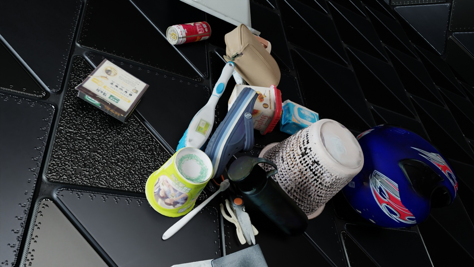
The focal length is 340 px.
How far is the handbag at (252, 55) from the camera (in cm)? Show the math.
Edge pixels: (226, 33), (277, 86)
Actual span across the line of sight ≈ 21.0 cm
Apparent span = √((277 - 226)² + (86 - 33)²) = 74 px
Distance = focal length · actual span / apparent span = 340 · 21.0 / 74 = 96.5 cm
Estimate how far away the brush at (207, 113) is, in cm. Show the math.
Edge pixels: (229, 61), (176, 151)
Actual span across the line of sight ≈ 25.1 cm
Apparent span = √((229 - 176)² + (151 - 61)²) = 104 px
Distance = focal length · actual span / apparent span = 340 · 25.1 / 104 = 82.1 cm
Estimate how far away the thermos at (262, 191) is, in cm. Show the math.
Edge pixels: (236, 158), (306, 228)
Actual span across the line of sight ≈ 20.9 cm
Apparent span = √((306 - 236)² + (228 - 158)²) = 99 px
Distance = focal length · actual span / apparent span = 340 · 20.9 / 99 = 71.8 cm
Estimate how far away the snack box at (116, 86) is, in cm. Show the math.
Edge pixels: (88, 75), (136, 105)
Actual span across the line of sight ≈ 12.4 cm
Apparent span = √((136 - 88)² + (105 - 75)²) = 57 px
Distance = focal length · actual span / apparent span = 340 · 12.4 / 57 = 74.0 cm
